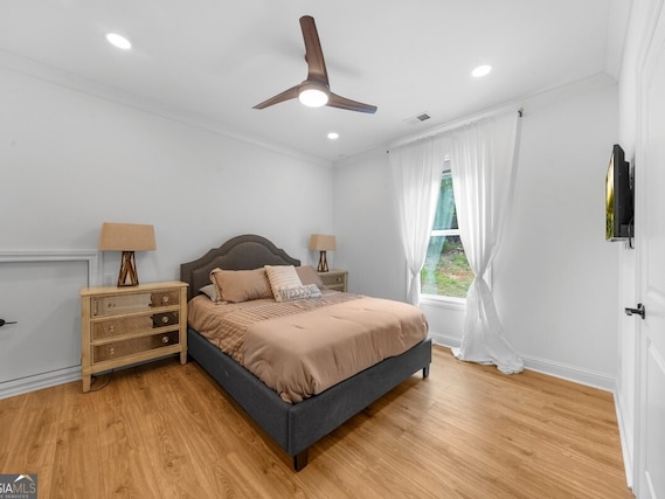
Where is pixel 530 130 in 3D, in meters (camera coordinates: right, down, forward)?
(1.98, -1.19, 2.64)

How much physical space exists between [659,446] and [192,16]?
126 inches

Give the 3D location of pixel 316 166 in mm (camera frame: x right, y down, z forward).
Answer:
(-265, -1396, 4525)

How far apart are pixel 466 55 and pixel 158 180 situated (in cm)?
317

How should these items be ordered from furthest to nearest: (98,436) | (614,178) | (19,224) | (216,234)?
(216,234), (19,224), (98,436), (614,178)

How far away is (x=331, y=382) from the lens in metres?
1.65

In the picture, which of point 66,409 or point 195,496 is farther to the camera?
point 66,409

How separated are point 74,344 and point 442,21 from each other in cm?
398

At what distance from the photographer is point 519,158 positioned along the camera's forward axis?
106 inches

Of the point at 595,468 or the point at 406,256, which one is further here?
the point at 406,256

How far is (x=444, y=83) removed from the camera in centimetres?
246

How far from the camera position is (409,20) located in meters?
1.77

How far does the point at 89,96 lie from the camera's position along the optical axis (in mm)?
2562

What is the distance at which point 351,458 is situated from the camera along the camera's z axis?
158 centimetres

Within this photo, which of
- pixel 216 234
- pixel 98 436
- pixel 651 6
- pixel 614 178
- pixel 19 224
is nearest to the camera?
pixel 651 6

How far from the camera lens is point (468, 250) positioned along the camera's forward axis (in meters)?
2.98

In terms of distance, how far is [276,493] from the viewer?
136 cm

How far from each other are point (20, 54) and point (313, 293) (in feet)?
10.7

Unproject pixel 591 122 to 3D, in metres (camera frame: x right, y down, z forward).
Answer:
(2.29, -1.12, 2.32)

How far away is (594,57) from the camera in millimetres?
2099

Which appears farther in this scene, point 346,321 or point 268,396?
point 346,321

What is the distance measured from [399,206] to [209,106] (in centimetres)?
256

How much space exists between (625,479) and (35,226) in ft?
14.6
